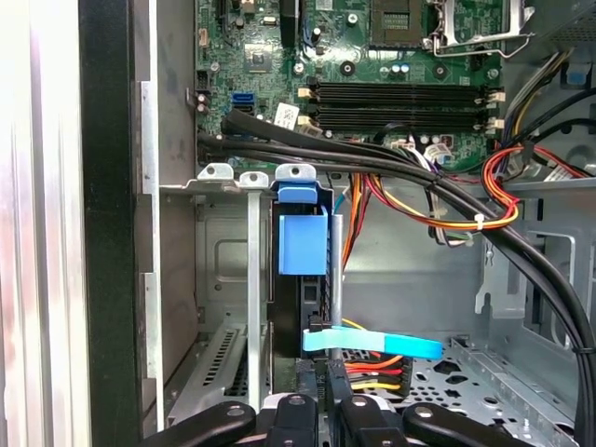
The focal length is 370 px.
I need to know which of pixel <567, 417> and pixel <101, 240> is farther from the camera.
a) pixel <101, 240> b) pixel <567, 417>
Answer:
b)
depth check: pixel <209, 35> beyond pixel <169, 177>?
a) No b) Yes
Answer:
b)
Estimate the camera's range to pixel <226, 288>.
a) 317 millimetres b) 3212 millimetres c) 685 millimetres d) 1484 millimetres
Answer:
a)
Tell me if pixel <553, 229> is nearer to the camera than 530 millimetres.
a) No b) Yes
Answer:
b)
